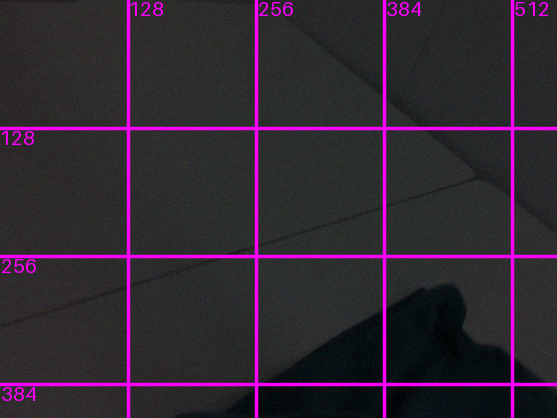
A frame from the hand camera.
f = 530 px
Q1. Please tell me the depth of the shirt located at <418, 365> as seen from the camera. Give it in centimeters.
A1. 49.9 cm

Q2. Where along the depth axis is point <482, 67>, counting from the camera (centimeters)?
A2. 80.3 cm

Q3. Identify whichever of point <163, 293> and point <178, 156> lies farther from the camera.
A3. point <178, 156>

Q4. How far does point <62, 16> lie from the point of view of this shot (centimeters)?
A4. 82.0 cm

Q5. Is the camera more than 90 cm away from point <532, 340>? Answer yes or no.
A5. no

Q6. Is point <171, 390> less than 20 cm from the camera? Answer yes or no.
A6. no

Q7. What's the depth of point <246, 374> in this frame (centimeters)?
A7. 44.2 cm

